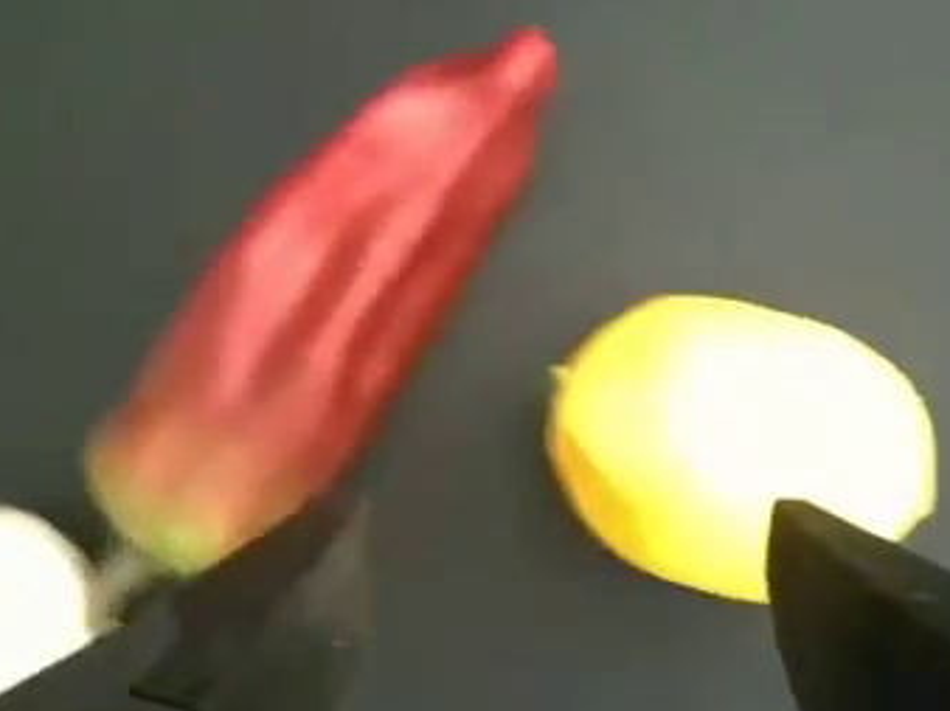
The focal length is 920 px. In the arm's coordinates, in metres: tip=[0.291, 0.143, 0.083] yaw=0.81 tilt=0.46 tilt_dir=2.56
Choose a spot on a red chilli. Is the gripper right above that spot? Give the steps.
Red chilli: at (338, 285)
Where the gripper would land: (582, 505)
Gap right in the image ≈ -0.045 m
Gap up in the image ≈ 0.040 m
Image right, in the arm's axes = (cos(yaw), sin(yaw)) = (cos(0.81), sin(0.81)) = (0.689, 0.724)
Image up, in the arm's axes = (-sin(yaw), cos(yaw)) = (-0.724, 0.689)
Move = gap right * image right + gap up * image up = -0.045 * (0.689, 0.724) + 0.040 * (-0.724, 0.689) = (-0.060, -0.005) m
Target = tip + move = (0.291, 0.143) + (-0.060, -0.005) = (0.231, 0.138) m
Distance to move = sqrt((-0.060)^2 + (-0.005)^2) = 0.060 m
Lined up (within 0.02 m)? 0.060 >= 0.02, so no
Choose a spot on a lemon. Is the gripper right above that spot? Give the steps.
Lemon: at (743, 436)
Where the gripper would land: (582, 505)
Gap right in the image ≈ 0.026 m
Gap up in the image ≈ 0.011 m
Image right, in the arm's axes = (cos(yaw), sin(yaw)) = (cos(0.81), sin(0.81)) = (0.689, 0.724)
Image up, in the arm's axes = (-sin(yaw), cos(yaw)) = (-0.724, 0.689)
Move = gap right * image right + gap up * image up = 0.026 * (0.689, 0.724) + 0.011 * (-0.724, 0.689) = (0.010, 0.026) m
Target = tip + move = (0.291, 0.143) + (0.010, 0.026) = (0.301, 0.169) m
Distance to move = sqrt(0.010^2 + 0.026^2) = 0.028 m
Lined up (within 0.02 m)? 0.028 >= 0.02, so no
